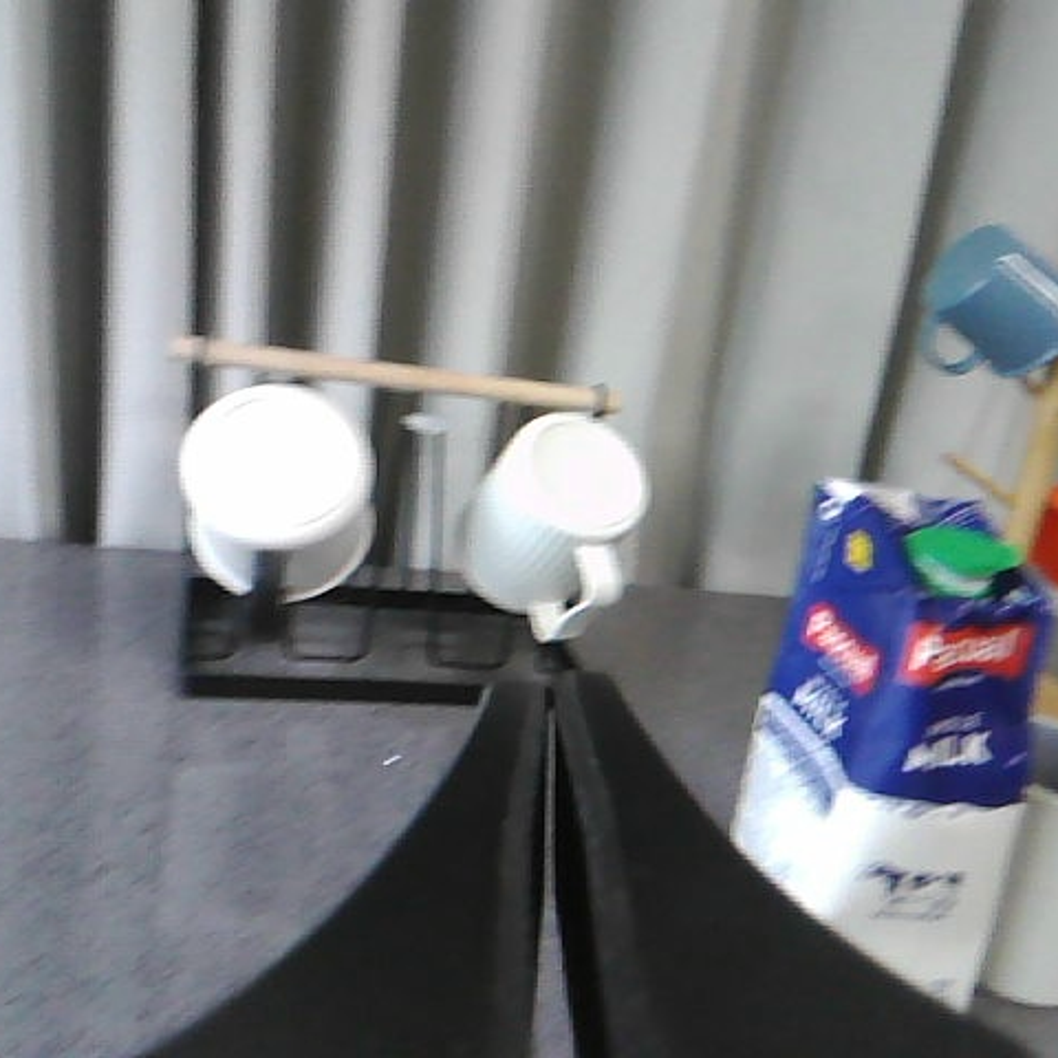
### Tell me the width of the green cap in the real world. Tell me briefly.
Around 38 millimeters, I'd say.

